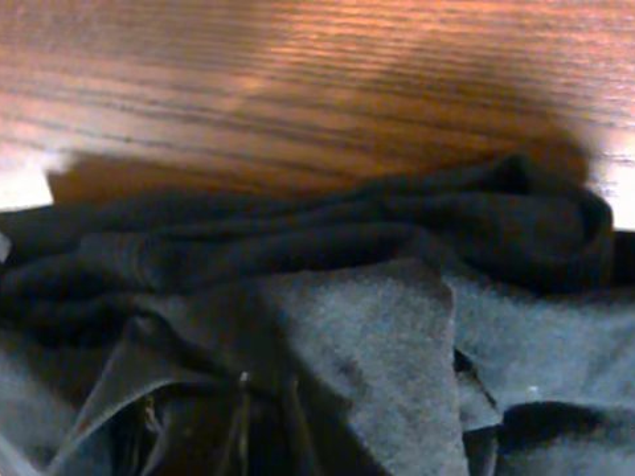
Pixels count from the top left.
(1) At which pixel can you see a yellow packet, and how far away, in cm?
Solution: Not in this picture.
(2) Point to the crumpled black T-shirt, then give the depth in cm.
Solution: (379, 304), 9.3 cm
